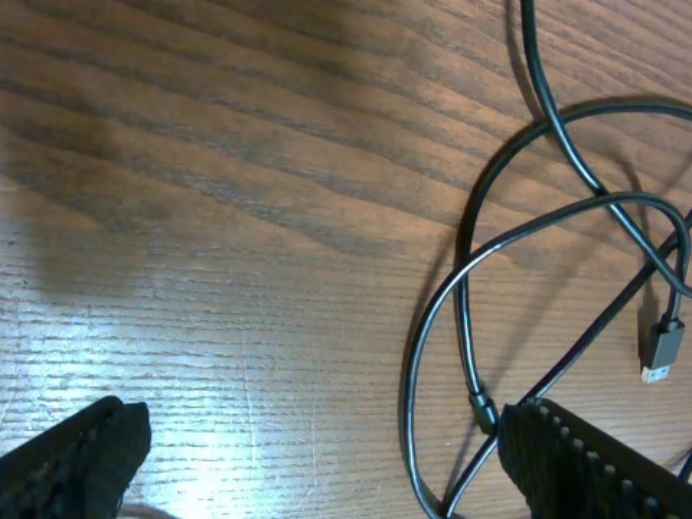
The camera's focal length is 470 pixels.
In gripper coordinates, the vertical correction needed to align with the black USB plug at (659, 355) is 8.1 centimetres down.
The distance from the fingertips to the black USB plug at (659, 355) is 23.3 centimetres.
